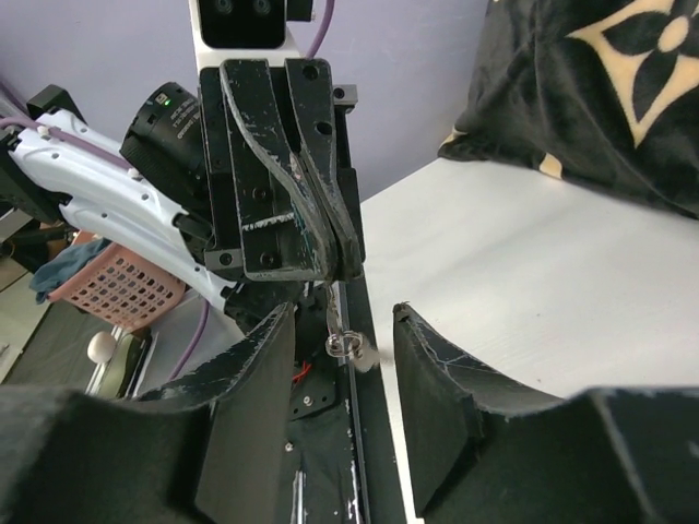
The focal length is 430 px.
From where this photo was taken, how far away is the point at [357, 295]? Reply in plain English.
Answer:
The distance between the lens and the point at [357, 295] is 58.1 cm.
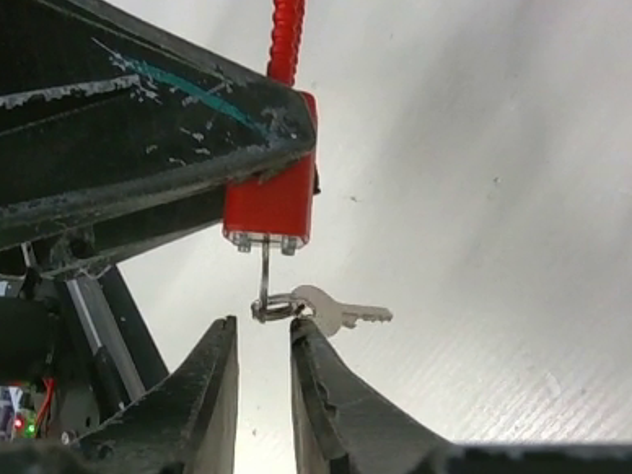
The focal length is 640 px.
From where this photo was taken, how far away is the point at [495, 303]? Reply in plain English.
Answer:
The distance between the lens and the point at [495, 303] is 22.7 cm.
